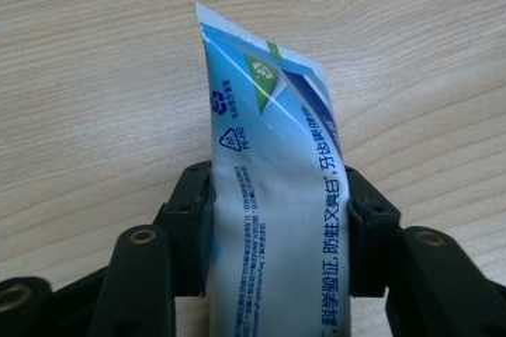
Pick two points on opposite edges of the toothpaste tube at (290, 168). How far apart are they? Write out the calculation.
Real span ≈ 3.2 cm
Edge pixels: (212, 172), (343, 166)
Apparent span = sqrt((343 - 212)^2 + (172 - 166)^2) = 131 px
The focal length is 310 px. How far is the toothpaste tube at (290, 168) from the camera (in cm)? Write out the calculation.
Distance from the camera = focal length * real span / apparent span = 310 * 3.2 / 131 = 7.6 cm
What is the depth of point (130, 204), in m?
0.114
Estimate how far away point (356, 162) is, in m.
0.114
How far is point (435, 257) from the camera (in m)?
0.061
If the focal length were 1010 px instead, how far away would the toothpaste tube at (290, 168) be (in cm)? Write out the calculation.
Distance from the camera = focal length * real span / apparent span = 1010 * 3.2 / 131 = 24.7 cm
